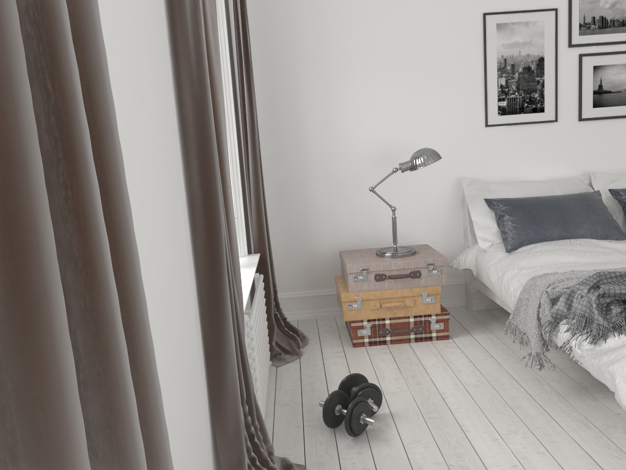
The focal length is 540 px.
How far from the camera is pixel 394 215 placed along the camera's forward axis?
364 cm

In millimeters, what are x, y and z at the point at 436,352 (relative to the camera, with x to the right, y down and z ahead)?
(764, 730, 3363)

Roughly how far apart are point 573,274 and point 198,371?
2.03 meters

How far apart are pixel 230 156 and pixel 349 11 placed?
1.53 metres

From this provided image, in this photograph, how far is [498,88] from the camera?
401 cm

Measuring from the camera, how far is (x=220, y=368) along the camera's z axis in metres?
1.72

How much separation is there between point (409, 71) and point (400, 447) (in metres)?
2.68

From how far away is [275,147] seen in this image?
4017 mm

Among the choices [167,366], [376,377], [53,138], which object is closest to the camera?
[53,138]

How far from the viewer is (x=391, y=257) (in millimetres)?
3571

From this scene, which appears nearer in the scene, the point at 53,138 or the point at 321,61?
the point at 53,138

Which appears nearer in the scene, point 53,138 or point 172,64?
point 53,138

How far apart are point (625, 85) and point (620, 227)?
1.23 m

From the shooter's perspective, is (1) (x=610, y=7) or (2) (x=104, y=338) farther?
(1) (x=610, y=7)

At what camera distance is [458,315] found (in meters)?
4.03

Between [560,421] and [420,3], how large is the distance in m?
2.91

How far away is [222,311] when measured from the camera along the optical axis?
1.70 m

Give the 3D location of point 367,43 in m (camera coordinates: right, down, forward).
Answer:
(0.39, -1.39, 3.93)

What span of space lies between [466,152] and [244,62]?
1.82 metres

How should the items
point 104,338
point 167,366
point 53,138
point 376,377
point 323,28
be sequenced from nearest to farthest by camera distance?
1. point 53,138
2. point 104,338
3. point 167,366
4. point 376,377
5. point 323,28

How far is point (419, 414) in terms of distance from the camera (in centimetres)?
263

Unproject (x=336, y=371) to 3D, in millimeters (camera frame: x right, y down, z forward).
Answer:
(139, 802, 3197)

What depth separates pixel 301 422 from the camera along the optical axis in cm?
263
